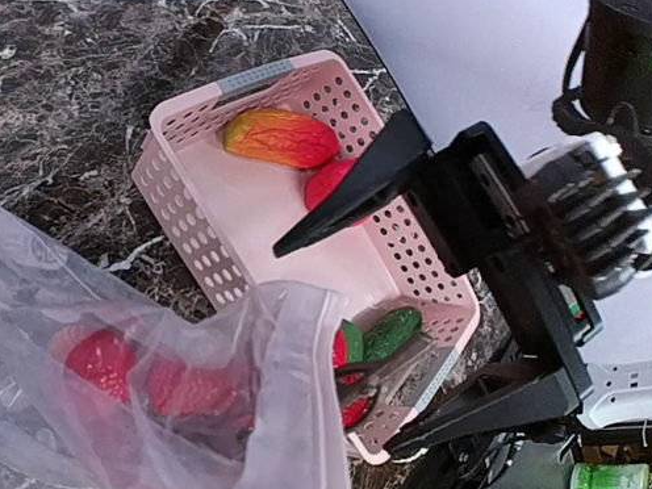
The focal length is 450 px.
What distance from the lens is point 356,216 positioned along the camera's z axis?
0.211 m

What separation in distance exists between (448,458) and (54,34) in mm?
594

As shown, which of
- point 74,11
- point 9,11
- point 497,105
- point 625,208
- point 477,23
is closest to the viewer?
point 625,208

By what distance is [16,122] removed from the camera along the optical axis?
10.73 inches

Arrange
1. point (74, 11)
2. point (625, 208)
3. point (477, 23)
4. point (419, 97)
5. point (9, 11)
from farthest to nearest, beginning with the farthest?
point (419, 97) > point (477, 23) > point (74, 11) > point (9, 11) > point (625, 208)

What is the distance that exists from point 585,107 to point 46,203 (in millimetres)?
332

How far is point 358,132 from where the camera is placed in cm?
41.8

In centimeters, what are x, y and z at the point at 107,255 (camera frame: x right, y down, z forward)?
(-15.7, 0.7, 29.8)

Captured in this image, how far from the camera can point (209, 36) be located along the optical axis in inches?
16.14

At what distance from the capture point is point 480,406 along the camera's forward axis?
0.165 meters

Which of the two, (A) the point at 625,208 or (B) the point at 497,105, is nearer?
(A) the point at 625,208

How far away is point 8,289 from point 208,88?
0.618 ft

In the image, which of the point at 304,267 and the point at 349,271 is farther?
the point at 349,271

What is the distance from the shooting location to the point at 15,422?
0.200 m

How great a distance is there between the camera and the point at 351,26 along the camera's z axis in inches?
22.46

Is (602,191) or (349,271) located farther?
(349,271)

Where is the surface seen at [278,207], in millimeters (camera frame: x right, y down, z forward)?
(-43, -34, 405)

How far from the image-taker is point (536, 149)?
22.72 inches

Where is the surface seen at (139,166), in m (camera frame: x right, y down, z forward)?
(-0.133, -0.058, 0.304)

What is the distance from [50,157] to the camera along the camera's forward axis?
0.286 m

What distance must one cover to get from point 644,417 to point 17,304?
561 mm

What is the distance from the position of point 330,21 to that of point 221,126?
0.269m

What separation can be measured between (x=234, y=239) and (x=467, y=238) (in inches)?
8.56
